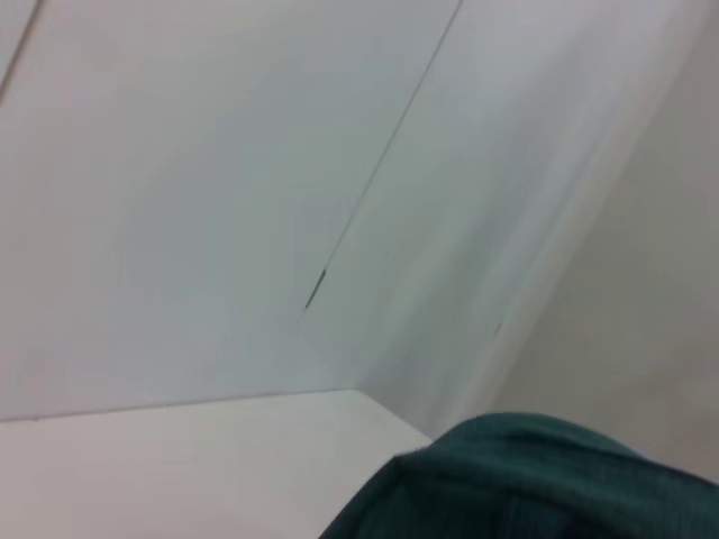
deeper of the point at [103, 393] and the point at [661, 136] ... The point at [661, 136].
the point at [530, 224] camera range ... 119 cm.
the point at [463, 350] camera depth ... 123 cm.
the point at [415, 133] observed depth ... 69 cm.
